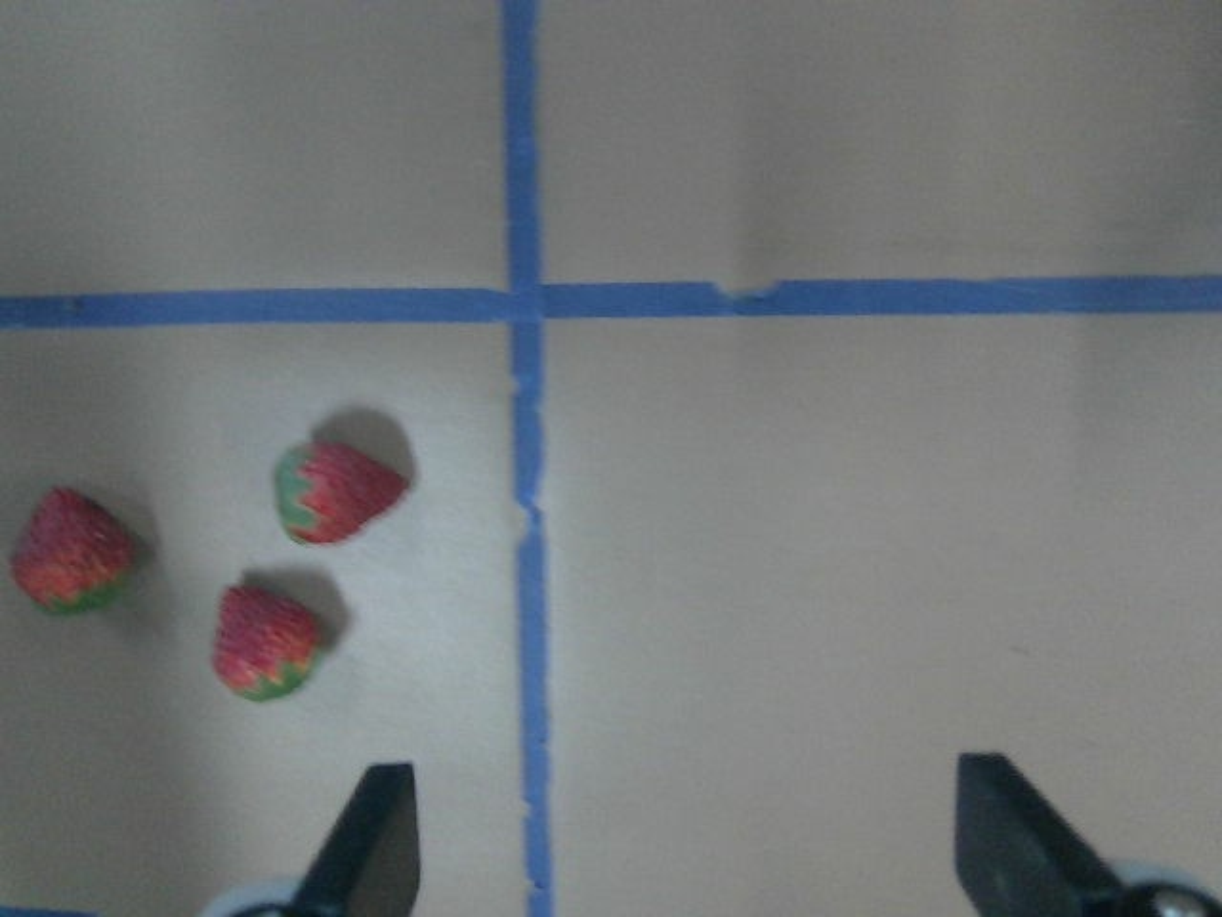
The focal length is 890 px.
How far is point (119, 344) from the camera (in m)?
0.269
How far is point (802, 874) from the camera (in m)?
0.306
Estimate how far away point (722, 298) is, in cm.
24.8
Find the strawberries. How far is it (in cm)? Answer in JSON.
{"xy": [337, 488], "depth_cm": 24.9}
